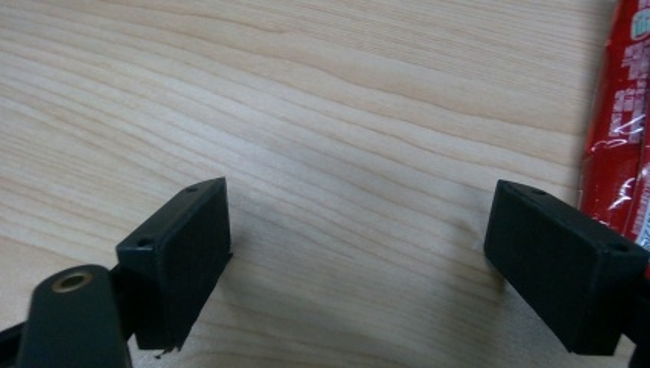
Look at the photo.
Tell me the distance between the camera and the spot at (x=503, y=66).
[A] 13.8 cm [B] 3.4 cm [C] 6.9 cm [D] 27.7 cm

A

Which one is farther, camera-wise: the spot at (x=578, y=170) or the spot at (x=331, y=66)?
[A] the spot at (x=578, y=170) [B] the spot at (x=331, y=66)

B

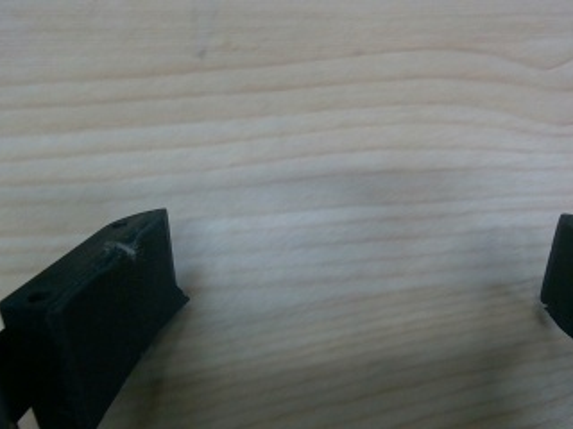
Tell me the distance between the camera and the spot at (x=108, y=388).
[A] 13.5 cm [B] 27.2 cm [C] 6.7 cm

C

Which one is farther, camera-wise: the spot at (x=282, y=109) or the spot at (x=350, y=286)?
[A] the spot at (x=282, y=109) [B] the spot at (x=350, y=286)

A

